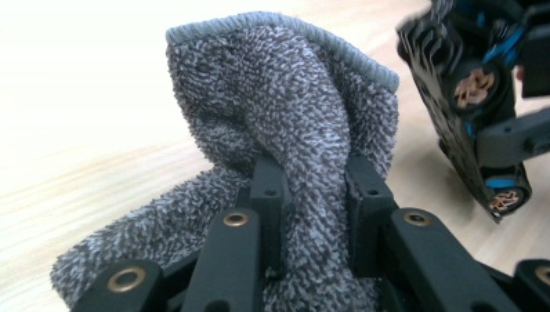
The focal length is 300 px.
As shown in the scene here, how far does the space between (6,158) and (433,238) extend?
0.710ft

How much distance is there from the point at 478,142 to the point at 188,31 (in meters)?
0.15

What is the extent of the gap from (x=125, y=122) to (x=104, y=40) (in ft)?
0.32

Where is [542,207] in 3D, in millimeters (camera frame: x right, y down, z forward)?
(218, 42, 239)

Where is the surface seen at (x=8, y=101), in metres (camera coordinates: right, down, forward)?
(-0.172, -0.035, 0.196)

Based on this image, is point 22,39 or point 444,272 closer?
point 444,272

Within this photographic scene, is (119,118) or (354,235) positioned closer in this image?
(354,235)

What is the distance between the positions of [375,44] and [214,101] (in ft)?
1.00

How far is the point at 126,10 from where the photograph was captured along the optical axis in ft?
0.95

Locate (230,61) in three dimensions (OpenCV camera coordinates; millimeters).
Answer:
(-15, -31, 98)

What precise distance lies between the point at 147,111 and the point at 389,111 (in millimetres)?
176

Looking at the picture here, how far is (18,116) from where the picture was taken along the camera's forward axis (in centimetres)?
19.0

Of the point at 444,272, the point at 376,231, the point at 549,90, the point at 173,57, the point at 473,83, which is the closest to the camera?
the point at 444,272

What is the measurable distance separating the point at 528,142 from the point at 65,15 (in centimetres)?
35.1

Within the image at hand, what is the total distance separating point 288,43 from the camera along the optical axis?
0.309 ft

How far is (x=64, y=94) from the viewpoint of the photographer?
209 mm

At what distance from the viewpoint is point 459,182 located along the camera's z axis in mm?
236

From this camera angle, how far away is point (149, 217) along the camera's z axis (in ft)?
0.32

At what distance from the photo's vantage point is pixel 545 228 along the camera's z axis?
22.5 cm

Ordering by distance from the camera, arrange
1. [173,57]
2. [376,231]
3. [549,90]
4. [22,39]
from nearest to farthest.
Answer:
[376,231]
[173,57]
[549,90]
[22,39]

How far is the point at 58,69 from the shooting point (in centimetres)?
22.2

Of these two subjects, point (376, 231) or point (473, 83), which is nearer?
point (376, 231)

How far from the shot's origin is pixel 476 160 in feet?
0.53
